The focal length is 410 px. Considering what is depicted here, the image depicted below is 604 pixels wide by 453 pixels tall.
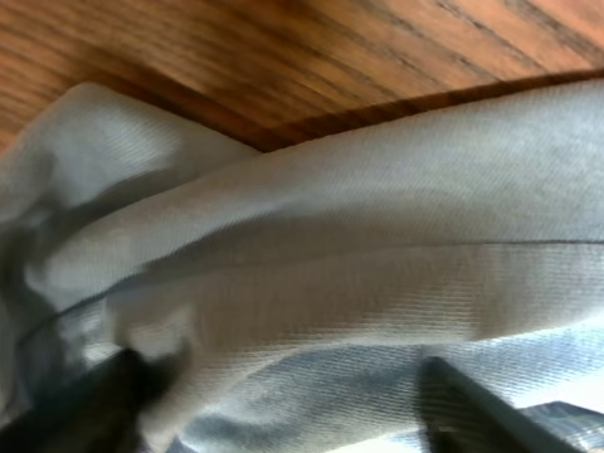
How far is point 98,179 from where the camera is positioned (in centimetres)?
8.5

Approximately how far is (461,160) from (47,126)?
0.081 meters

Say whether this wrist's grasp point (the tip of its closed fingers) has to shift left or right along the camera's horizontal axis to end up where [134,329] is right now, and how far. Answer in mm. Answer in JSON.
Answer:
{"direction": "left", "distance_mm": 31}

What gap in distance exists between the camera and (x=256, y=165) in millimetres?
82

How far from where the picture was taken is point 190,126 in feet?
0.279

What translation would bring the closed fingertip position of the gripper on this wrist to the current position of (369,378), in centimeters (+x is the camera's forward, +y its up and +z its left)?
(0.0, -0.1, -2.1)

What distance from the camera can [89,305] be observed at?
91 millimetres

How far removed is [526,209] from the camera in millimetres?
84

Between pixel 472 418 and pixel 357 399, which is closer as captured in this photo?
pixel 472 418

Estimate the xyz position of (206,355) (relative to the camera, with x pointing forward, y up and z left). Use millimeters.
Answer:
(82, -26, 19)

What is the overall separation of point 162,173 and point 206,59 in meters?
0.025

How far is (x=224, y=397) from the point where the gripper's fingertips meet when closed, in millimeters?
15

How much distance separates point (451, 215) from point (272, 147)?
40 mm

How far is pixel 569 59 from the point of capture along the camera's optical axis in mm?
78

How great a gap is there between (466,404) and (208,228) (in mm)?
58

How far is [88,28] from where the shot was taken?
0.254 ft

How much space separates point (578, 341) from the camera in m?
0.093

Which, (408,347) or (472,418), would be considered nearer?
(472,418)

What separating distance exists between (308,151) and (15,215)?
6.2 centimetres

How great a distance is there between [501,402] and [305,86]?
0.068 m

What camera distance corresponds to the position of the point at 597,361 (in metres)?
0.094

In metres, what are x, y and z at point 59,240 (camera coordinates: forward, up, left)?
(0.088, -0.003, 0.054)

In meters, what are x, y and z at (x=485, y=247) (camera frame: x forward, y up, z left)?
(0.086, -0.004, -0.038)
